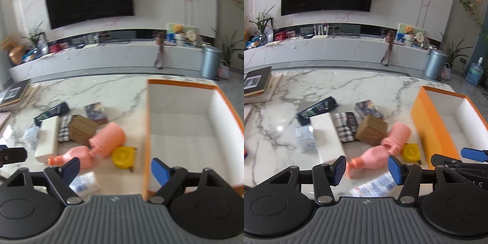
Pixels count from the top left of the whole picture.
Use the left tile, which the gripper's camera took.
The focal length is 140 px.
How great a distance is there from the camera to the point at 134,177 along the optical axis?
11.33 inches

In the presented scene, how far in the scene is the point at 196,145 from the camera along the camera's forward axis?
336 millimetres

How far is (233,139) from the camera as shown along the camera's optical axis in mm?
258

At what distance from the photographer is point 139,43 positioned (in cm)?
161.8

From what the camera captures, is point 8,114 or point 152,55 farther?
point 152,55

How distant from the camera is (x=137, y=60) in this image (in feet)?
5.546

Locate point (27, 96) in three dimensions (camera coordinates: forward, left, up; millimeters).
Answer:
(588, 487, 136)

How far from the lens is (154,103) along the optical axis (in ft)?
1.403

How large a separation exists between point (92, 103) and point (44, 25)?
81.47 inches

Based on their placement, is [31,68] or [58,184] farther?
[31,68]

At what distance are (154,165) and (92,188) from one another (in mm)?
190

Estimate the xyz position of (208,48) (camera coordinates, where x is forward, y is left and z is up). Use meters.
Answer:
(1.222, -1.018, 0.853)

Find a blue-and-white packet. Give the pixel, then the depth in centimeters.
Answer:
[86, 183], 25.5 centimeters

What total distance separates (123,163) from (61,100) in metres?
0.395

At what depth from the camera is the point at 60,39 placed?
174.4 cm

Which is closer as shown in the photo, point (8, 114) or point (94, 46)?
point (8, 114)

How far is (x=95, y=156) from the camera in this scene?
33.3cm

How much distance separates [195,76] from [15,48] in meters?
2.793
